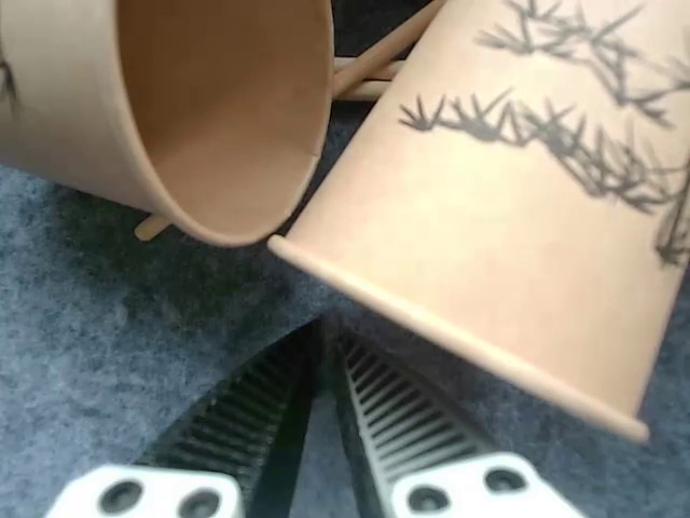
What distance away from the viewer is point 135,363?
142mm

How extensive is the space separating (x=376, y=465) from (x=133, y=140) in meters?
0.063

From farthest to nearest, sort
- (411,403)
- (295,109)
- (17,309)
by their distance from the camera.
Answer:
(17,309), (295,109), (411,403)

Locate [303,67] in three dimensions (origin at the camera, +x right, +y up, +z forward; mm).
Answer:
(-10, 49, 125)

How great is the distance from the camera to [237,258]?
14.2 cm

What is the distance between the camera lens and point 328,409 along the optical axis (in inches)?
5.28

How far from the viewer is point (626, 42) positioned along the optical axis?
0.073m

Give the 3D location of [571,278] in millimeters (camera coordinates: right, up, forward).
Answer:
(32, -3, 68)

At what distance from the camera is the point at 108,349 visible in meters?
0.143

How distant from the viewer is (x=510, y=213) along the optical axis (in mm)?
70

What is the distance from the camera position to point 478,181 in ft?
0.236

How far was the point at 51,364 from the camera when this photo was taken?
5.68 inches

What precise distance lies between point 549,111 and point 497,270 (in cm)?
2.5

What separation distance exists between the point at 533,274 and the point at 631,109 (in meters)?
0.029

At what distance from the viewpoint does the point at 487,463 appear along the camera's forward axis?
75 millimetres

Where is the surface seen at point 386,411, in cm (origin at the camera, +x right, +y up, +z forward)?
(0.8, -2.9, 9.3)

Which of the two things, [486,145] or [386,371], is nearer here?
[486,145]

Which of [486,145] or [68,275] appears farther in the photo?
[68,275]

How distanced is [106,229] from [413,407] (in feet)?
0.350

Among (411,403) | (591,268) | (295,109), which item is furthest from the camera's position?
(295,109)

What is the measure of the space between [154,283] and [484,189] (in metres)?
0.106

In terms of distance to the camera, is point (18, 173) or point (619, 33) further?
point (18, 173)

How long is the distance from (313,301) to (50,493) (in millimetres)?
94
